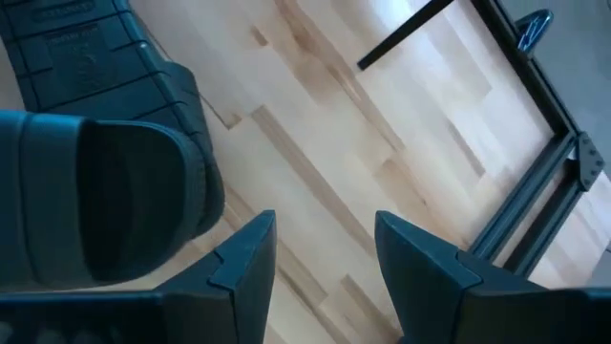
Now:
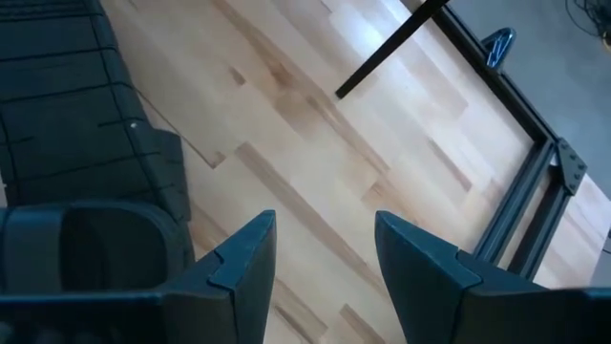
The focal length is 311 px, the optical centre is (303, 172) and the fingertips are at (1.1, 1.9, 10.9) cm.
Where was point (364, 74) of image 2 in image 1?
[389, 46]
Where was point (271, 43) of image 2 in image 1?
[296, 4]
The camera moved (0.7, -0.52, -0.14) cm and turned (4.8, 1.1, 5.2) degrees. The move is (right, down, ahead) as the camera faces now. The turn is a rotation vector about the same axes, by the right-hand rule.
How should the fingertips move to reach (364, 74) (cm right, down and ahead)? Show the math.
Same point in image 1: (389, 46)
Lens distortion: small
Without the rotation = (389, 46) rotated by (-4.8, -1.1, -5.2) degrees = (370, 69)
Parallax in x = 370 - 364 = 6 px, too small to triangulate
Depth: about 33.9 cm
Right of the camera = (x - centre x) * depth / focal length = (364 - 303) * 33.9 / 311 = 6.6 cm
Down from the camera = (y - centre y) * depth / focal length = (74 - 172) * 33.9 / 311 = -10.7 cm
From the fingertips = (right, down, depth) - fingertips = (6.6, -10.7, 33.9) - (1.1, 1.9, 10.9) = (5.5, -12.6, 23.0) cm
Between the fingers? no
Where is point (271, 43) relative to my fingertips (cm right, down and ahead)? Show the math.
Same point in image 1: (296, 4)
Lens distortion: small
Without the rotation = (296, 4) rotated by (-4.8, -1.1, -5.2) degrees = (277, 38)
Parallax in x = 277 - 271 = 6 px, too small to triangulate
Depth: about 32.5 cm
Right of the camera = (x - centre x) * depth / focal length = (271 - 303) * 32.5 / 311 = -3.3 cm
Down from the camera = (y - centre y) * depth / focal length = (43 - 172) * 32.5 / 311 = -13.5 cm
From the fingertips = (right, down, depth) - fingertips = (-3.3, -13.5, 32.5) - (1.1, 1.9, 10.9) = (-4.4, -15.4, 21.6) cm
Between the fingers? no
